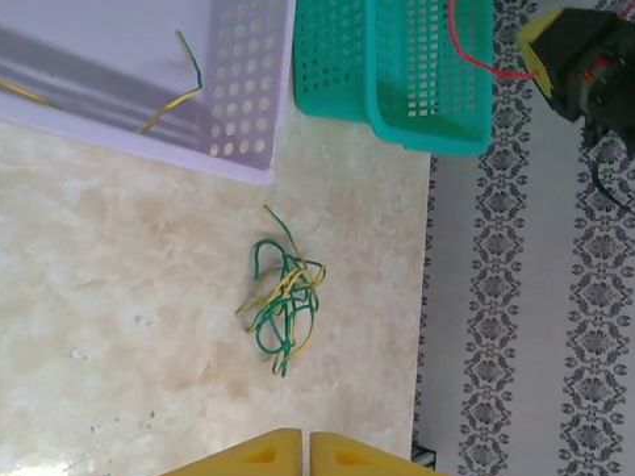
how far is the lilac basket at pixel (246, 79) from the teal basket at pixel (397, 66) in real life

About 313 mm, straight-line.

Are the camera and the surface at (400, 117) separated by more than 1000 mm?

nope

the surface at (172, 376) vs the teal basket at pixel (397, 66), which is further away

My answer is the teal basket at pixel (397, 66).

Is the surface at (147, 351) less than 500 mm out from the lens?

yep

